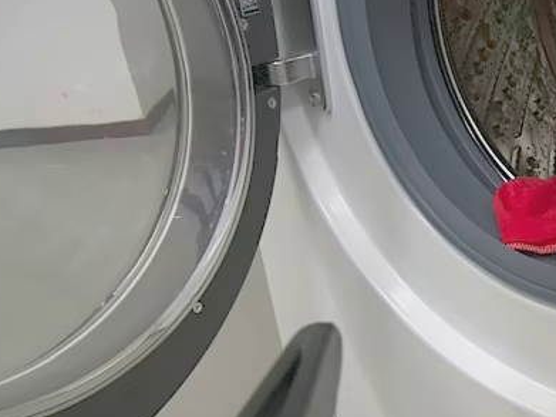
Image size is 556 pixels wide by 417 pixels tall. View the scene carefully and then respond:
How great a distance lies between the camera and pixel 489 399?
0.471 metres

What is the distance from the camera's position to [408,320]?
0.520 metres

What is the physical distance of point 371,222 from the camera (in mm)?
538

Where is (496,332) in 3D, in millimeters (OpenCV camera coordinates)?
(151, 86, 468)

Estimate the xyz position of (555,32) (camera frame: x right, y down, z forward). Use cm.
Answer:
(28.7, -18.8, 71.3)

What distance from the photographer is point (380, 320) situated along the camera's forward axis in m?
0.547

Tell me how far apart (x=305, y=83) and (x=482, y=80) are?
0.768 ft

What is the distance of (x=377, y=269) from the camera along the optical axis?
53.9 cm

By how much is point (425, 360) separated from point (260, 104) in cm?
22.2

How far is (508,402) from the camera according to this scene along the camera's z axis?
45.6 centimetres

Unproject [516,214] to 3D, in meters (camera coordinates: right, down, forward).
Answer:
(0.160, 0.002, 0.457)

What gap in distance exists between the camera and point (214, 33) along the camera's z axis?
46.4cm

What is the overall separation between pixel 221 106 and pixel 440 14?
176 mm

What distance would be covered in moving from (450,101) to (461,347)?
18.6 cm

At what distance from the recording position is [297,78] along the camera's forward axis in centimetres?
52.2

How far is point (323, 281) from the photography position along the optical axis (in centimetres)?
59.5
